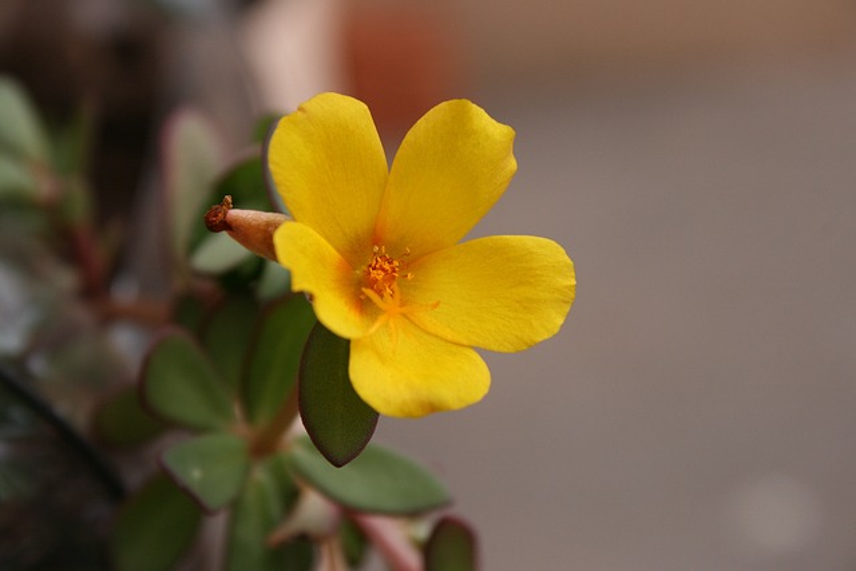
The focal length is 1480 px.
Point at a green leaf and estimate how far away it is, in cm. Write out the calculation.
Location: (372, 480)
Edges: (294, 463), (448, 498)
Size in the image = √((448 - 294)² + (498 - 463)²) = 158 px
True size ≈ 1.6 cm
Depth = focal length × true size / size in the image = 1480 × 1.6 / 158 = 15.0 cm
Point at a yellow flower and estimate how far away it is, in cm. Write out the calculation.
Location: (412, 249)
Edges: (316, 96), (490, 380)
Size in the image = √((490 - 316)² + (380 - 96)²) = 333 px
True size ≈ 2.8 cm
Depth = focal length × true size / size in the image = 1480 × 2.8 / 333 = 12.4 cm
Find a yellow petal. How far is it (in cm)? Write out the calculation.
Location: (331, 170)
Edges: (313, 98), (355, 264)
Size in the image = √((355 - 313)² + (264 - 98)²) = 171 px
True size ≈ 1.4 cm
Depth = focal length × true size / size in the image = 1480 × 1.4 / 171 = 12.1 cm
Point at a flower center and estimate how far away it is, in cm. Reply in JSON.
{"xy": [384, 273], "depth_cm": 12.8}
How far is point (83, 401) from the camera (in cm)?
18.1
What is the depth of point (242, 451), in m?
0.157
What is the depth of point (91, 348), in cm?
18.5
